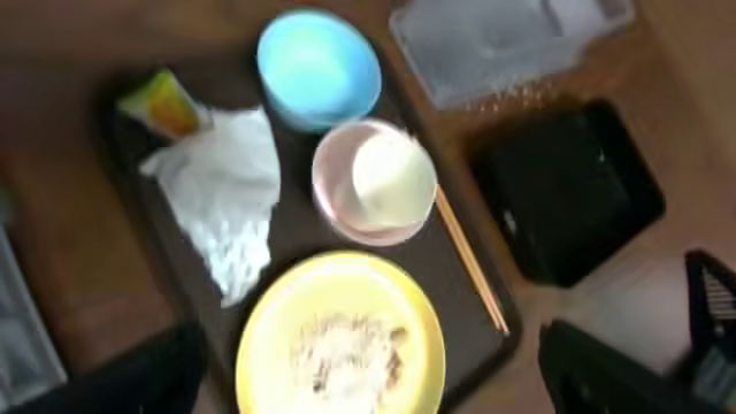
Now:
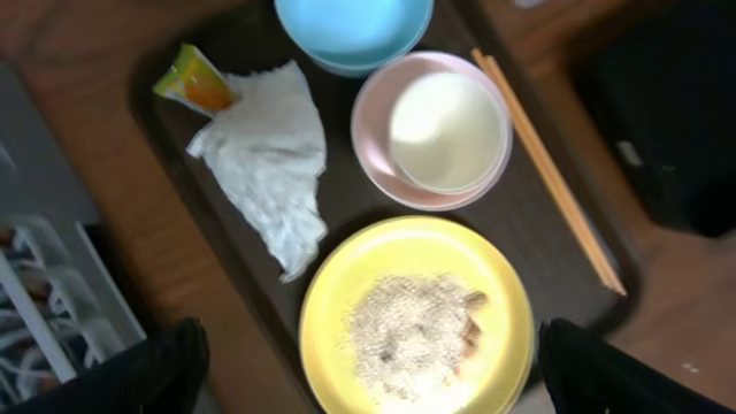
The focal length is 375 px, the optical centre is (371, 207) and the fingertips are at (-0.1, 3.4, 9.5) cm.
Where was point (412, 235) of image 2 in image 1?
[349, 269]
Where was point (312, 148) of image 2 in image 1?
[269, 182]
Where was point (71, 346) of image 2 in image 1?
out of view
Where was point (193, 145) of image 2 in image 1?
[148, 162]
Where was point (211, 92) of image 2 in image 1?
[178, 118]
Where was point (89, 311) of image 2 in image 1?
[2, 311]
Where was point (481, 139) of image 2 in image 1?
[414, 192]
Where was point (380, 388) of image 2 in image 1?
out of view
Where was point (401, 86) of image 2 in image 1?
[359, 142]
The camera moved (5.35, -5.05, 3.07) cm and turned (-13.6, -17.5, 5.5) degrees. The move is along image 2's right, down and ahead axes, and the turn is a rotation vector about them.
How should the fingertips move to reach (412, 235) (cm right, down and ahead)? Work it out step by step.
Same point in image 1: (349, 269)
Lens distortion: small
Without the rotation = (349, 269) rotated by (13.6, 17.5, -5.5) degrees = (467, 176)
Parallax in y = 176 - 235 = -59 px
Pixels from centre = 176 - 207 = -31 px
Depth = (focal length * move down - pixels from centre * move ahead) / parallax = (375 * (-5.05) - (-31) * 3.07) / (-59) = (-1893.75 - (-95.17)) / (-59) = -1798.58 / (-59) = 30.5 cm
Right of the camera = (x - centre x) * depth / focal length = (412 - 371) * 30.5 / 375 = 3.3 cm
Down from the camera = (y - centre y) * depth / focal length = (235 - 207) * 30.5 / 375 = 2.3 cm
Offset = (right, down, depth) - fingertips = (3.3, 2.3, 30.5) - (-0.1, 3.4, 9.5) = (3.4, -1.1, 21.0) cm
Between the fingers? no
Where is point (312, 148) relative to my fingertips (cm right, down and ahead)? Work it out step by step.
Same point in image 1: (269, 182)
Lens distortion: small
Without the rotation = (269, 182) rotated by (13.6, 17.5, -5.5) degrees = (378, 96)
Parallax in x = 378 - 312 = 66 px
Pixels from centre = 378 - 371 = 7 px
Depth = (focal length * move right - pixels from centre * move ahead) / parallax = (375 * 5.35 - 7 * 3.07) / 66 = (2006.25 - 21.49) / 66 = 1984.76 / 66 = 30.1 cm
Right of the camera = (x - centre x) * depth / focal length = (312 - 371) * 30.1 / 375 = -4.7 cm
Down from the camera = (y - centre y) * depth / focal length = (148 - 207) * 30.1 / 375 = -4.7 cm
Offset = (right, down, depth) - fingertips = (-4.7, -4.7, 30.1) - (-0.1, 3.4, 9.5) = (-4.6, -8.1, 20.6) cm
Between the fingers? no
